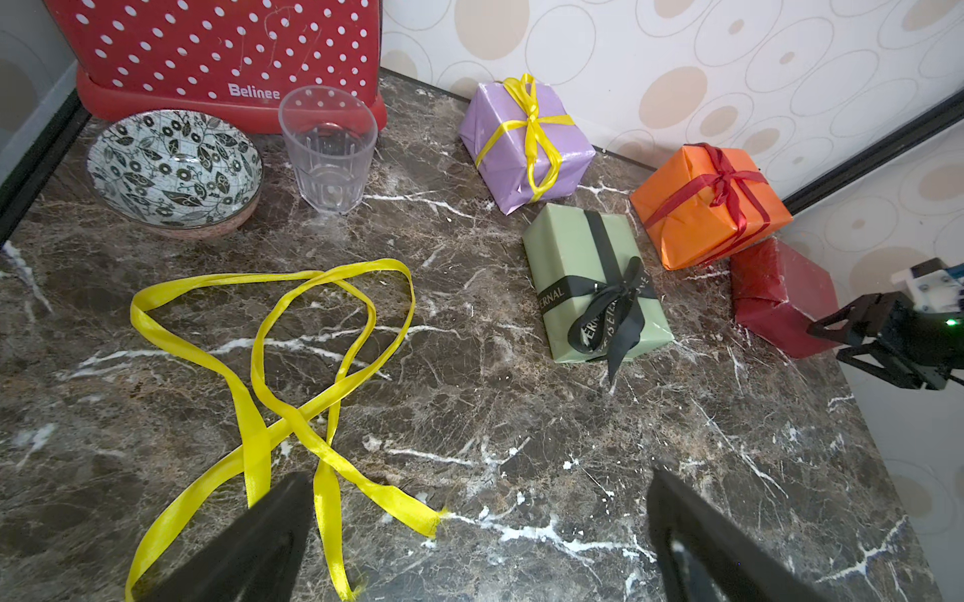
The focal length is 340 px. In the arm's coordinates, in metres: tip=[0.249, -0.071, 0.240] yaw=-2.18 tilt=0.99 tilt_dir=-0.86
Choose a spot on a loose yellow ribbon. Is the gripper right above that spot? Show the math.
Loose yellow ribbon: pixel (258, 361)
Going straight down, the gripper lands at: (381, 489)
Error right in the picture ≈ -0.114 m
Error up in the picture ≈ 0.091 m
Picture right, in the arm's axes = (cos(yaw), sin(yaw)) = (cos(-2.18), sin(-2.18)) = (-0.572, -0.820)
Picture up, in the arm's axes = (-sin(yaw), cos(yaw)) = (0.820, -0.572)
Move = error right × picture right + error up × picture up = -0.114 × (-0.572, -0.820) + 0.091 × (0.820, -0.572) = (0.140, 0.041) m
New position = tip + move = (0.249, -0.071) + (0.140, 0.041) = (0.389, -0.030) m
Distance to move = √(0.140² + 0.041²) = 0.146 m
Lined up (within 0.02 m)? 0.146 ≥ 0.02, so no
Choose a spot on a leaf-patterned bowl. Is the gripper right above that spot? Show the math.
Leaf-patterned bowl: pixel (171, 166)
Going straight down, the gripper lands at: (381, 489)
Error right in the picture ≈ -0.222 m
Error up in the picture ≈ 0.250 m
Picture right, in the arm's axes = (cos(yaw), sin(yaw)) = (cos(-2.18), sin(-2.18)) = (-0.572, -0.820)
Picture up, in the arm's axes = (-sin(yaw), cos(yaw)) = (0.820, -0.572)
Move = error right × picture right + error up × picture up = -0.222 × (-0.572, -0.820) + 0.250 × (0.820, -0.572) = (0.332, 0.039) m
New position = tip + move = (0.249, -0.071) + (0.332, 0.039) = (0.581, -0.032) m
Distance to move = √(0.332² + 0.039²) = 0.334 m
Lined up (within 0.02 m)? 0.334 ≥ 0.02, so no
